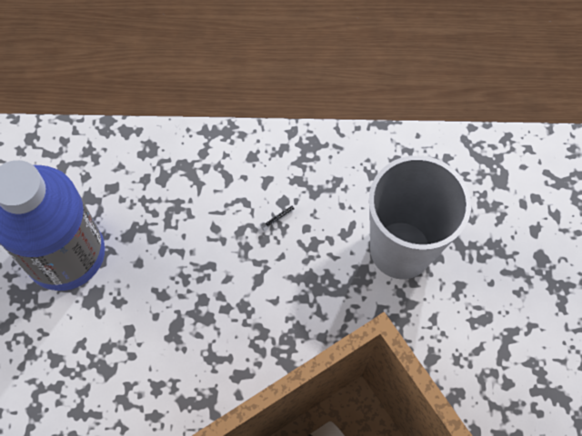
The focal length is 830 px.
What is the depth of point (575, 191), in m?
0.636
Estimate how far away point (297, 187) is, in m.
0.635
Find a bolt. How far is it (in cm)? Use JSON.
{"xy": [275, 218], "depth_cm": 62.0}
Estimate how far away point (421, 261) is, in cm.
55.3
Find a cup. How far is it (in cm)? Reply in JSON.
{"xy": [415, 214], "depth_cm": 60.6}
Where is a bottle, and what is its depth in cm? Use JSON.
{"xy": [47, 226], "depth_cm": 51.9}
